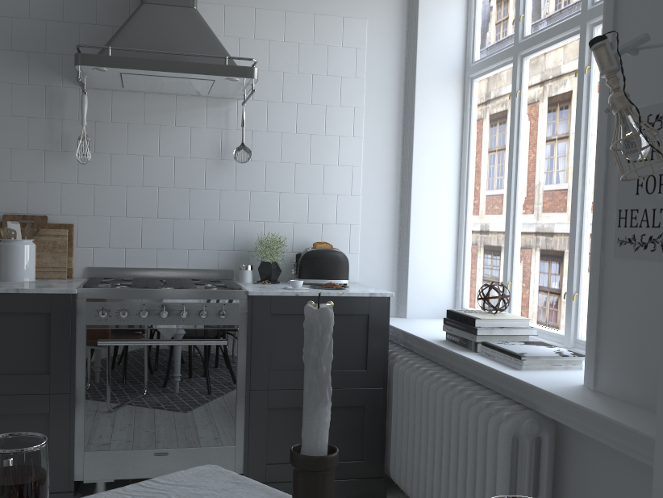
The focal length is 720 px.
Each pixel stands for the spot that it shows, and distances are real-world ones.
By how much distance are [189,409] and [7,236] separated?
4.04ft

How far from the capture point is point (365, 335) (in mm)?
3534

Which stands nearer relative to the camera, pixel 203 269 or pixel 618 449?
pixel 618 449

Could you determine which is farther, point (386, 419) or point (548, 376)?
point (386, 419)

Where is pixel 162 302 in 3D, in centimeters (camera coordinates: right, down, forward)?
(-78, 25, 328)

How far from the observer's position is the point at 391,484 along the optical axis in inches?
148

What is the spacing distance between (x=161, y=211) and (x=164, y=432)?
1.20 m

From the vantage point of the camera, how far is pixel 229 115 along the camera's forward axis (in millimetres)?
3928

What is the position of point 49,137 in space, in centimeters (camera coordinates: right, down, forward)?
(-147, -58, 370)

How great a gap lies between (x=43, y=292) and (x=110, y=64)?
1068 millimetres

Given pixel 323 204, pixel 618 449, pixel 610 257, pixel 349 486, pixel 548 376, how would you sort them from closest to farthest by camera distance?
pixel 618 449
pixel 610 257
pixel 548 376
pixel 349 486
pixel 323 204

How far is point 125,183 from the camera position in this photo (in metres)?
3.80

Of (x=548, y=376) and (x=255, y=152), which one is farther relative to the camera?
(x=255, y=152)

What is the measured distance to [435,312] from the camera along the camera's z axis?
4.19 meters

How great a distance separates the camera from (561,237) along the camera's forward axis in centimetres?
324

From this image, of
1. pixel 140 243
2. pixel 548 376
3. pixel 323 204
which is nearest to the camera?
pixel 548 376

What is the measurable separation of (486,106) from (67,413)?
8.79ft

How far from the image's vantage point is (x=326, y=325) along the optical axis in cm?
64

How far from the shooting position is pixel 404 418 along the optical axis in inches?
134

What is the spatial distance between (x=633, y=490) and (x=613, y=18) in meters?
1.48

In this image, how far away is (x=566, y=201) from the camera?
3.21m

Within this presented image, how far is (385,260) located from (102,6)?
81.5 inches

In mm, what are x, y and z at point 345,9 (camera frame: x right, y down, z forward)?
(78, -1351, 4074)
